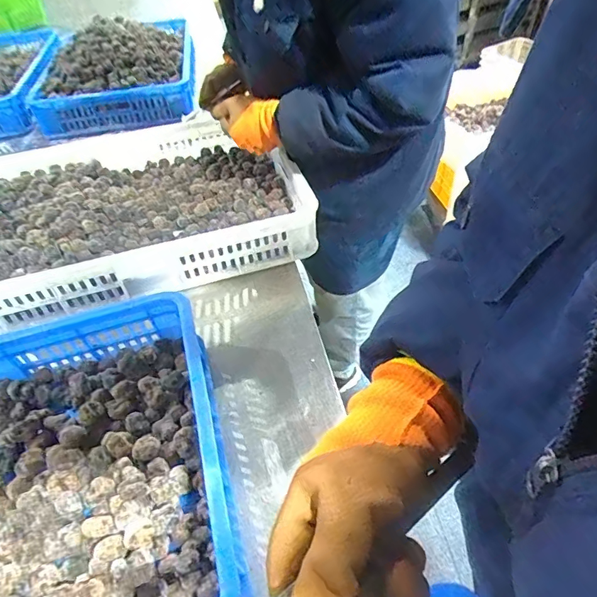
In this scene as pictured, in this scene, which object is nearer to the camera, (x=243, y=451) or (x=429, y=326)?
(x=429, y=326)

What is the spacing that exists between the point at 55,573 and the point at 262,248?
1.654 ft

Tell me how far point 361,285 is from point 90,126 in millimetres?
809

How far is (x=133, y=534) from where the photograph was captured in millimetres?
465

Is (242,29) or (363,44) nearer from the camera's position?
(363,44)

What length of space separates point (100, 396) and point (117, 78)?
0.851 meters

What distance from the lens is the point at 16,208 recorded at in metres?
0.836

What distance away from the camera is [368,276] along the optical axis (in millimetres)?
1028

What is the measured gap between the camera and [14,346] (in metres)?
0.593

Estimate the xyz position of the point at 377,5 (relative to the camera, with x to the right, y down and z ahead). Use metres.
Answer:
(0.093, -0.346, 0.520)

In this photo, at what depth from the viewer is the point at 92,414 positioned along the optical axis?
1.887 ft

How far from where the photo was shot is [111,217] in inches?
32.01

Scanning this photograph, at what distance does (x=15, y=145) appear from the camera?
45.32 inches

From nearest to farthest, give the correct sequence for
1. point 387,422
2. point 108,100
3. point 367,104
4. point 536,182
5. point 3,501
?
point 536,182 < point 387,422 < point 3,501 < point 367,104 < point 108,100

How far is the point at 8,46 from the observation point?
128.9 centimetres

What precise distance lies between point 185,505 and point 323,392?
221 mm

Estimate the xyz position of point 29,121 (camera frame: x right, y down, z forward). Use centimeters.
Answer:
(-67.3, -44.4, 112.5)

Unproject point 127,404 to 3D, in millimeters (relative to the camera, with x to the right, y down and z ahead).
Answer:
(-215, 134, 570)

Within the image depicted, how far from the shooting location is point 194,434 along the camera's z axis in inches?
21.60

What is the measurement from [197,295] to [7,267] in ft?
1.027

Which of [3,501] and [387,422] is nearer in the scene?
[387,422]

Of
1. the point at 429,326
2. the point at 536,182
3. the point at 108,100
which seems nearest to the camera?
the point at 536,182

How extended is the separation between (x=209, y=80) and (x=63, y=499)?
0.770 m
